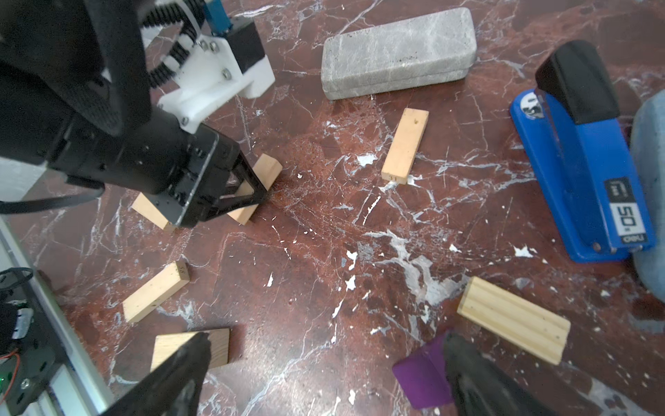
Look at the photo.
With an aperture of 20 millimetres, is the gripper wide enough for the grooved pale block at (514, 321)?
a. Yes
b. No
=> b
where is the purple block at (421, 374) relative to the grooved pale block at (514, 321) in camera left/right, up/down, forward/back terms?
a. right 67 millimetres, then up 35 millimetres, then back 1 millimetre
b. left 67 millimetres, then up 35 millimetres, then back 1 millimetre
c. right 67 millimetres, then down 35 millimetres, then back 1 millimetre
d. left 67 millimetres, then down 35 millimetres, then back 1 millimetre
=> d
